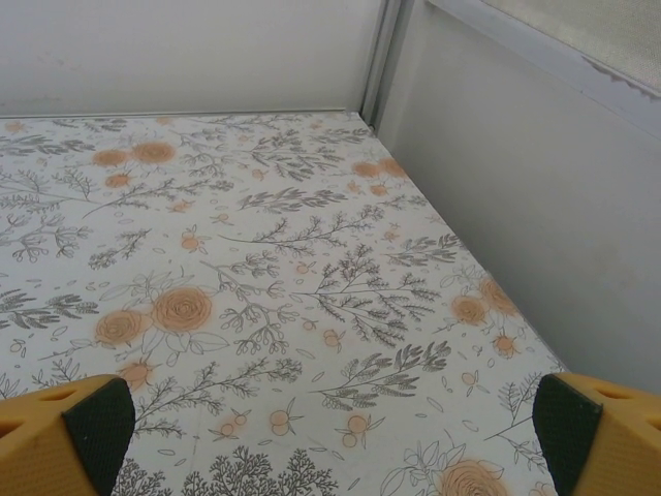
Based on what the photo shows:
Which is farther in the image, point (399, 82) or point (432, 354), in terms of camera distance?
point (399, 82)

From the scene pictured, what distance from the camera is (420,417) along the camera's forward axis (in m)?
0.26

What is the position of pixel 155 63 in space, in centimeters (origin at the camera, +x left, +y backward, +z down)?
(21.3, -48.7, -22.1)

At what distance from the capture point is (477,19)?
46.6 cm

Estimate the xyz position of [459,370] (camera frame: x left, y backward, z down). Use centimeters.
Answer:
(-9.1, -29.1, 8.8)

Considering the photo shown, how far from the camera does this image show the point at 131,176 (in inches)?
14.99

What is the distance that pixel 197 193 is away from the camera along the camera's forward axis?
379 millimetres

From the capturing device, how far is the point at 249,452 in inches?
8.98

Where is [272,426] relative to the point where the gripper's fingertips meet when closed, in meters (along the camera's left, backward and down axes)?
(0.036, -0.147, 0.072)

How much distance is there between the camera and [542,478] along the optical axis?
245mm

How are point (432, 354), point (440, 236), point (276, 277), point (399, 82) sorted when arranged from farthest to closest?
1. point (399, 82)
2. point (440, 236)
3. point (276, 277)
4. point (432, 354)

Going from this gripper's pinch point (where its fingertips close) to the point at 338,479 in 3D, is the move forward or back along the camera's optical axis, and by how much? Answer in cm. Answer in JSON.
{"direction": "forward", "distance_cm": 13.2}

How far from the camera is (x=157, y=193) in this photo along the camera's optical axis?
369mm

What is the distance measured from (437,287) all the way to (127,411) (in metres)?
0.29

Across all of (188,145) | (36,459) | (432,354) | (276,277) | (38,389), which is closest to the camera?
(36,459)

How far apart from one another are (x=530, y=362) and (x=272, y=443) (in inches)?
7.91

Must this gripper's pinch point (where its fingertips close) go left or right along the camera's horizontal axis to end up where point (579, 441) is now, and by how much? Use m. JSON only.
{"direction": "right", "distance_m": 0.048}

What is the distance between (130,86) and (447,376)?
1.588 ft

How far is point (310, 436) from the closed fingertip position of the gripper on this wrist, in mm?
166

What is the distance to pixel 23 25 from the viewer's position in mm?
417

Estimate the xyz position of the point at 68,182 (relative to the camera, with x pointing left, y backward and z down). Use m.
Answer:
(0.235, -0.360, -0.058)

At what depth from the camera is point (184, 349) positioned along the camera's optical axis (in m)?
0.27

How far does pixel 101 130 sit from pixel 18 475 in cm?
44.1

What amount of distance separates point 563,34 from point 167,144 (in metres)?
0.41

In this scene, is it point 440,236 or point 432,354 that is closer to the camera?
point 432,354

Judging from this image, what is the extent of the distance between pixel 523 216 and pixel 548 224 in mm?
34

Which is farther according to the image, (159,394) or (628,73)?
(628,73)
